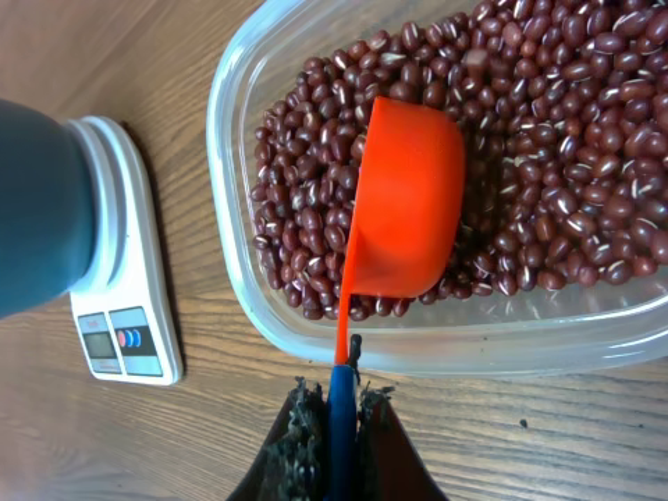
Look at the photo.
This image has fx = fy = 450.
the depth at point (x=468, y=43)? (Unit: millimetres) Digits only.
140
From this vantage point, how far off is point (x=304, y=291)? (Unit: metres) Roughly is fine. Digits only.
0.15
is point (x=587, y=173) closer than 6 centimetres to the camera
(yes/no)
no
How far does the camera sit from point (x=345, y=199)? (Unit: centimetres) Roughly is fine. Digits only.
15
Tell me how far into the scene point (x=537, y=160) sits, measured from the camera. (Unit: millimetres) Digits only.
135
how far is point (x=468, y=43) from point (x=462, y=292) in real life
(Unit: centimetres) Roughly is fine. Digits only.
8
